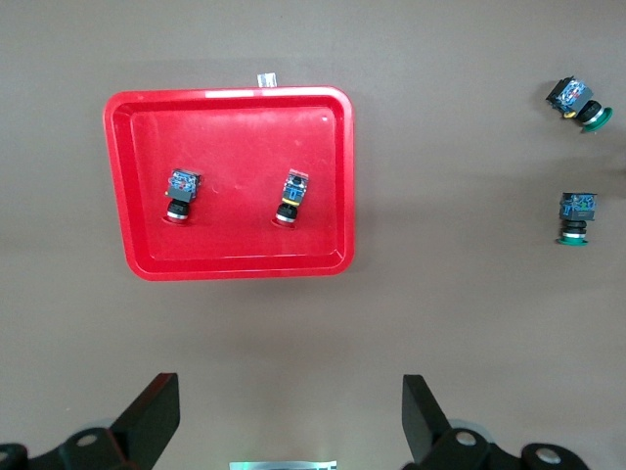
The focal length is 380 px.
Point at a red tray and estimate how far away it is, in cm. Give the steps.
Location: (242, 137)
Edge pixels: (114, 186), (353, 180)
Span in the image = √((353 − 114)² + (186 − 180)²) = 239 px
Physical span ≈ 33.0 cm
Depth = focal length × physical span ÷ span in the image = 380 × 33.0 ÷ 239 = 52.5 cm
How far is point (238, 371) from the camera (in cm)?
63.1
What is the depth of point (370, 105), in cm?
52.7
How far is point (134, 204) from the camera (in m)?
0.540
